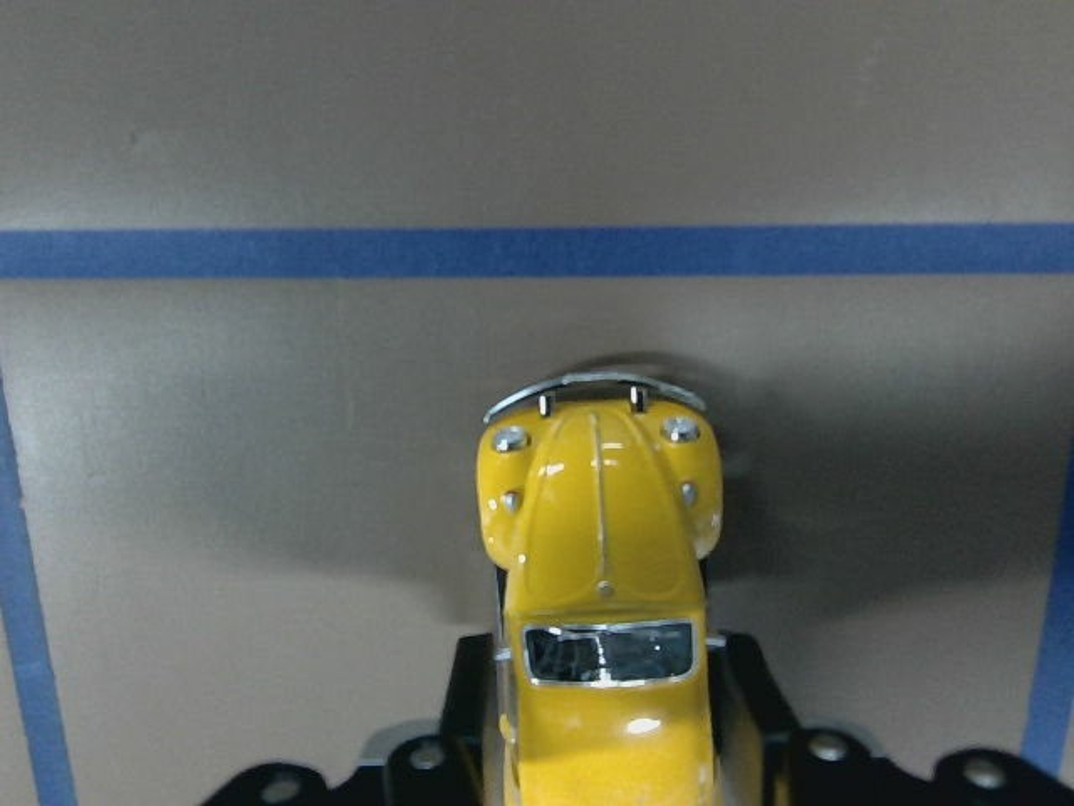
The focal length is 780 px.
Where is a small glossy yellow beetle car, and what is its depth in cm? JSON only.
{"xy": [598, 462], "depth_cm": 14.2}
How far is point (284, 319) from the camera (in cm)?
16.5
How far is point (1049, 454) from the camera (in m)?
0.167
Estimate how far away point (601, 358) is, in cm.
16.5
